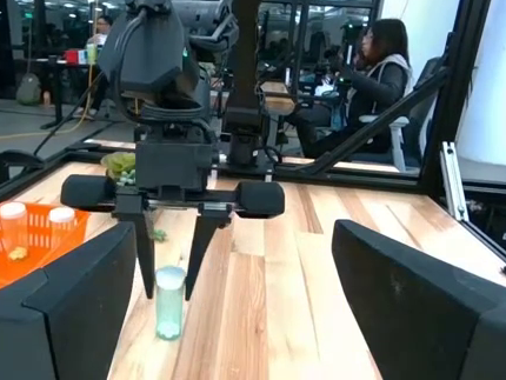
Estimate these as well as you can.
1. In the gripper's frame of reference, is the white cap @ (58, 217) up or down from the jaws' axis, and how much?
Down by 13.3 centimeters.
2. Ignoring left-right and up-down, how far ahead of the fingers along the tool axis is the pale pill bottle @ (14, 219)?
28.1 centimeters.
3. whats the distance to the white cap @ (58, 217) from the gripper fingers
35.3 centimeters.
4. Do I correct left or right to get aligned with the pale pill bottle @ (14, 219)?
Left.
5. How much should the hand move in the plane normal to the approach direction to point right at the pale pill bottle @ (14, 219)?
Left by 22.1 centimeters and down by 13.8 centimeters.
